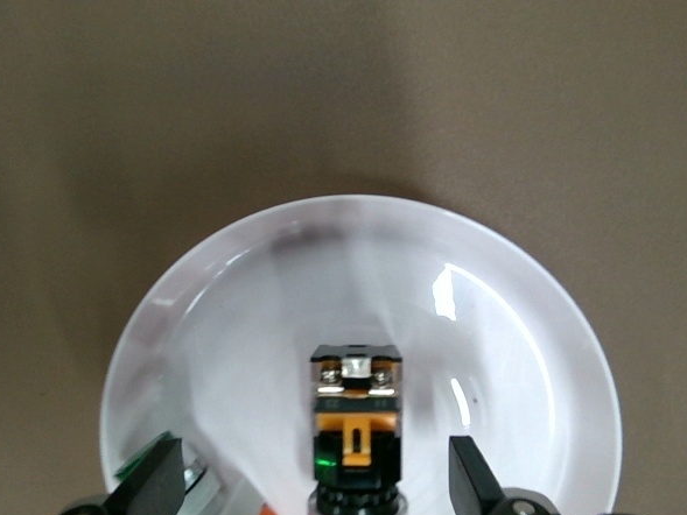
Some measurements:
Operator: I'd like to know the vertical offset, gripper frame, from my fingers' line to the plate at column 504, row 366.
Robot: Measured in the wrist cam image, the plate at column 504, row 366's vertical distance from the end effector's aim line is 0.027 m up.
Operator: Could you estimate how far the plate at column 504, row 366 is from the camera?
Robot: From the lens, the plate at column 504, row 366 is about 0.167 m away.
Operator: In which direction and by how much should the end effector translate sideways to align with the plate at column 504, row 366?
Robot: The off-center distance of the plate at column 504, row 366 from the gripper centerline is 0.070 m to the right.
